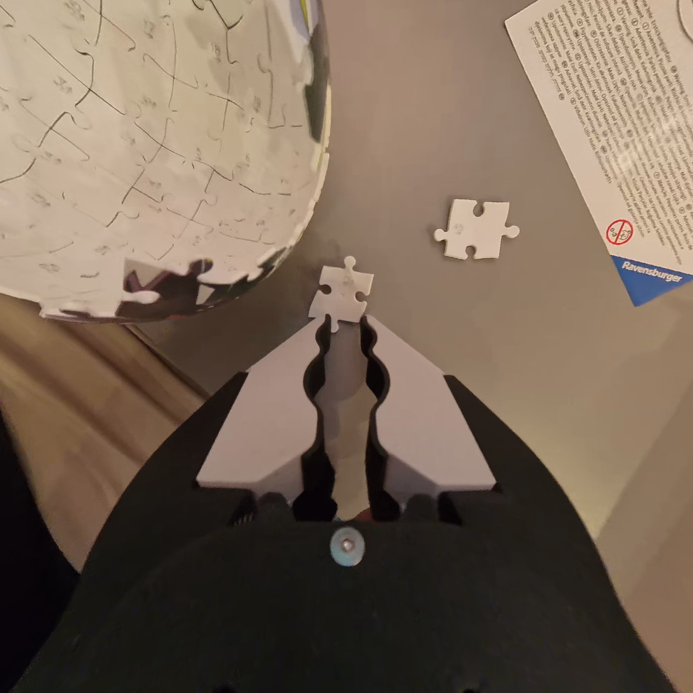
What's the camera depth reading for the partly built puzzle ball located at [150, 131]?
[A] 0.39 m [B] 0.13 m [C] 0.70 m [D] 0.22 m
B

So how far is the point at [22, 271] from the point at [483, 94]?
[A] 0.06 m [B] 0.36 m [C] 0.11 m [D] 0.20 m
D

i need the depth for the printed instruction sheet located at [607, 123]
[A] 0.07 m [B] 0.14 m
B

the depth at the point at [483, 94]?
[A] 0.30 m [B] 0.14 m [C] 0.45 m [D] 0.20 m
B

